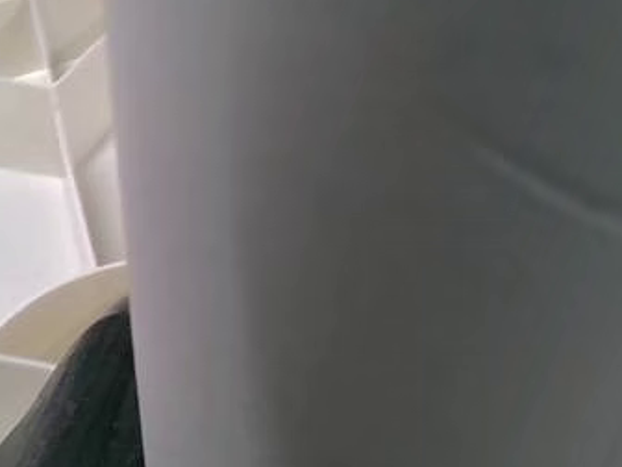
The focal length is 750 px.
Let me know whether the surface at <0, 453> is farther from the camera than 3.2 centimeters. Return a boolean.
true

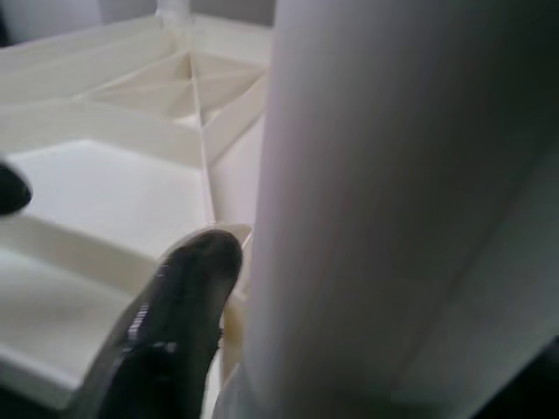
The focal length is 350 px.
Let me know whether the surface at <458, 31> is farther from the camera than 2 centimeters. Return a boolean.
true

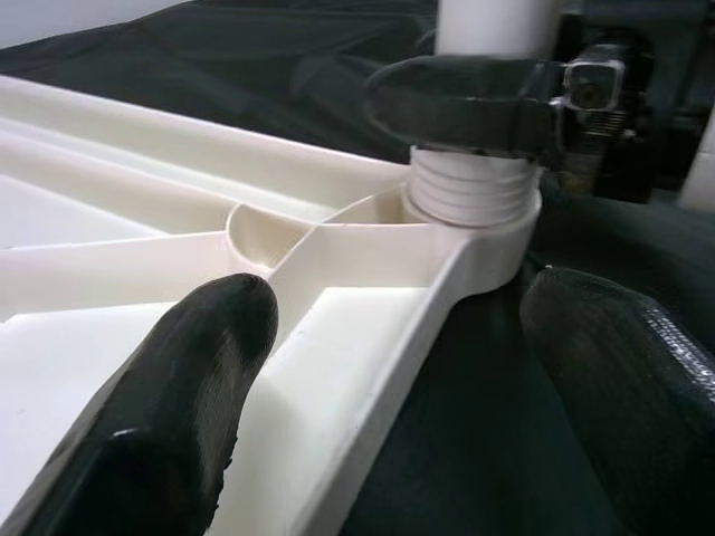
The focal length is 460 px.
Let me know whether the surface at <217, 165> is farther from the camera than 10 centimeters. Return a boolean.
true

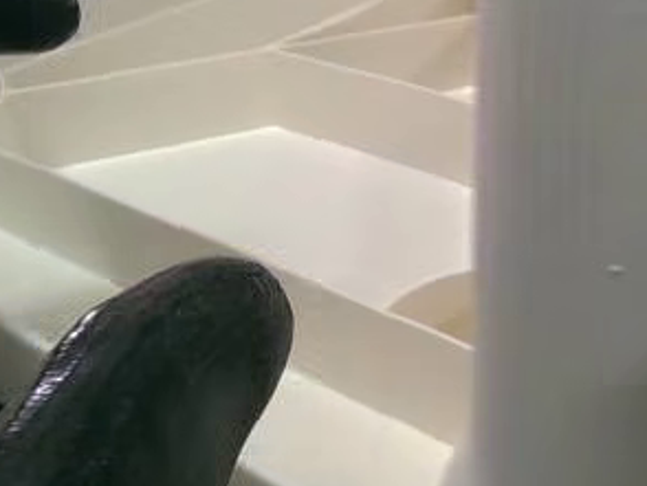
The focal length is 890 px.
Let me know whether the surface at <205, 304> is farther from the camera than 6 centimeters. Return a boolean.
true

